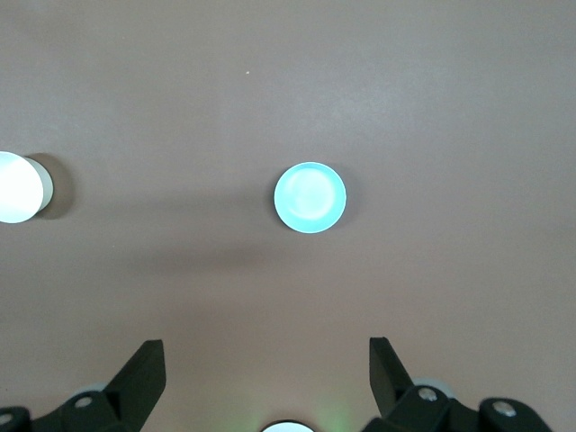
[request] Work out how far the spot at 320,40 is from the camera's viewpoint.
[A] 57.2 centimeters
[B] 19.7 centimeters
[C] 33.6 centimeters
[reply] A
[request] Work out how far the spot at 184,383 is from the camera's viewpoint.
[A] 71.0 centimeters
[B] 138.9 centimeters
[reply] A
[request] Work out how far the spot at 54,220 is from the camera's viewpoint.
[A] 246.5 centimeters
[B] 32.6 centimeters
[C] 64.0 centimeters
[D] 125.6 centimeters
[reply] C
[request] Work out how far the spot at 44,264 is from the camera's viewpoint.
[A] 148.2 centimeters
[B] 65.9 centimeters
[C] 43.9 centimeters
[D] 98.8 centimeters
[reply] B
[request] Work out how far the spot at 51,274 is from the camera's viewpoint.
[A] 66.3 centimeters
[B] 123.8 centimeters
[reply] A
